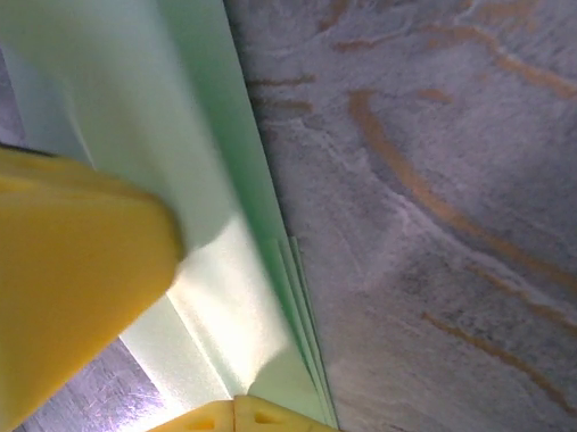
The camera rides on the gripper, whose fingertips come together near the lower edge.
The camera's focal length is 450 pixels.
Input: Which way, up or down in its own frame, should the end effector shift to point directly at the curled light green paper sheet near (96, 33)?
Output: up
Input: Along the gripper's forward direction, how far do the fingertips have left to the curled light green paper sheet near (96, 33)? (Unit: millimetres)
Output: 31
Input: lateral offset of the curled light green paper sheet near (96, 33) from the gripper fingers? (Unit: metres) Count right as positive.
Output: -0.028
